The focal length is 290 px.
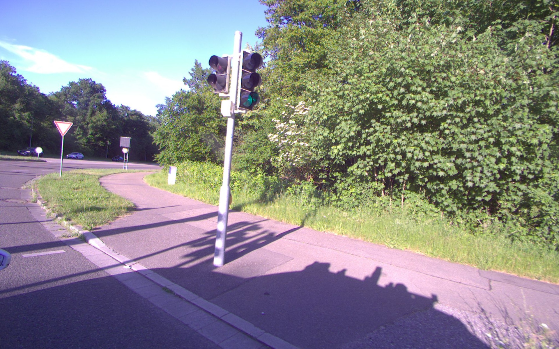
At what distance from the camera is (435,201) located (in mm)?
8907

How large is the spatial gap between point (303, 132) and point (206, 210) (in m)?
5.69

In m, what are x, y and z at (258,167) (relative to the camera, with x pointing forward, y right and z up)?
(15.76, -1.21, 0.77)

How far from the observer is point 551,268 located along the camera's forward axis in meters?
5.52

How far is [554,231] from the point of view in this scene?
665 cm

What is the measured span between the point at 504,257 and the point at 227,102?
6245 millimetres

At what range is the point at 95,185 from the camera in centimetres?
1257

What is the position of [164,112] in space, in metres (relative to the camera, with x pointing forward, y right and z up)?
(23.75, -9.66, 5.60)

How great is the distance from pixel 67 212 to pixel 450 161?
9375 millimetres

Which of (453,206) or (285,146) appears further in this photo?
(285,146)

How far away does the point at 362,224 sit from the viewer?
781 cm

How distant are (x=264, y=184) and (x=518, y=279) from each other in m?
8.32

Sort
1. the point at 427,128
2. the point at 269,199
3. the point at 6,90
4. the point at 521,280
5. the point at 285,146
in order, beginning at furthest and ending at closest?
1. the point at 6,90
2. the point at 285,146
3. the point at 269,199
4. the point at 427,128
5. the point at 521,280

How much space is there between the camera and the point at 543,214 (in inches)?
269

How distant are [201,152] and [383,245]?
63.7 feet

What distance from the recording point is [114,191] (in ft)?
39.6

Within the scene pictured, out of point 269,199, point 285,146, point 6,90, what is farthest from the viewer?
point 6,90

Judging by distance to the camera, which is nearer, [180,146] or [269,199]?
[269,199]

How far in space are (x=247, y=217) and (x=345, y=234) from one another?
3.02 m

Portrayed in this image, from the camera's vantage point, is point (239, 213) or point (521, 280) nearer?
point (521, 280)

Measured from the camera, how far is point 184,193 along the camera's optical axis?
1236cm

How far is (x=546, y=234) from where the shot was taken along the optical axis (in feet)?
21.9

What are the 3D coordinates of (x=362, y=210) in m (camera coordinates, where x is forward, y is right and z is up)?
(8.88, 2.51, -0.85)
